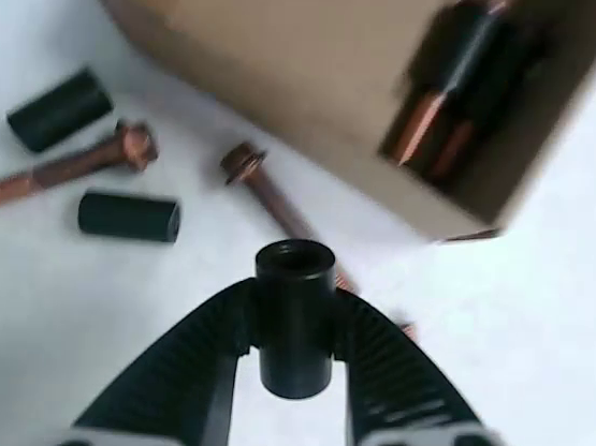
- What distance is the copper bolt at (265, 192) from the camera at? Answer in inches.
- Approximately 7.2 in.
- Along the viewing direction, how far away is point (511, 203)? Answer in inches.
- Approximately 5.5 in.
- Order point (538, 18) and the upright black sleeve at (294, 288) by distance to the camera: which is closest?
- The upright black sleeve at (294, 288).
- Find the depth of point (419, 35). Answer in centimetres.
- Approximately 20.3 cm.
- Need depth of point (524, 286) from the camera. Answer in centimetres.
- Approximately 19.8 cm.
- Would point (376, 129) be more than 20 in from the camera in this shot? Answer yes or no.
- No.
